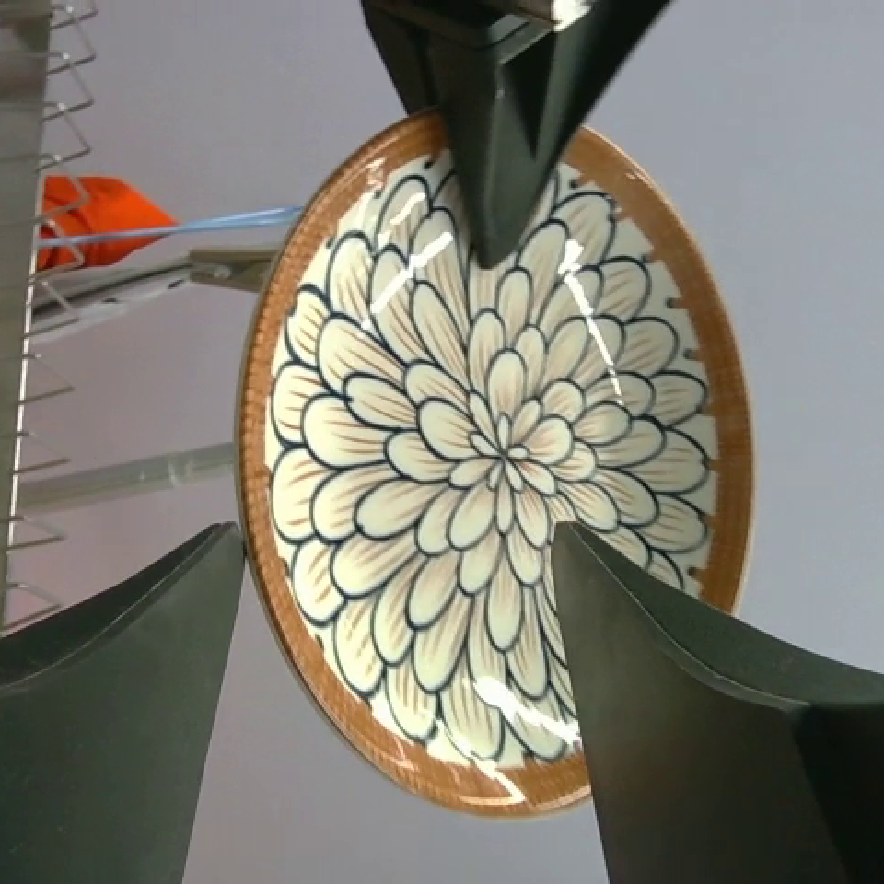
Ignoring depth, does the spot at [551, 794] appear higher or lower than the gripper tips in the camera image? In the camera image, the spot at [551, 794] appears lower than the gripper tips.
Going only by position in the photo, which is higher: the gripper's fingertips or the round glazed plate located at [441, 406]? In the photo, the round glazed plate located at [441, 406] appears higher than the gripper's fingertips.
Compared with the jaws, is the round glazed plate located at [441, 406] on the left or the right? Pretty sure it's right.
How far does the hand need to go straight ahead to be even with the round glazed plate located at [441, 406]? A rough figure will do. Roughly 0.07 meters.
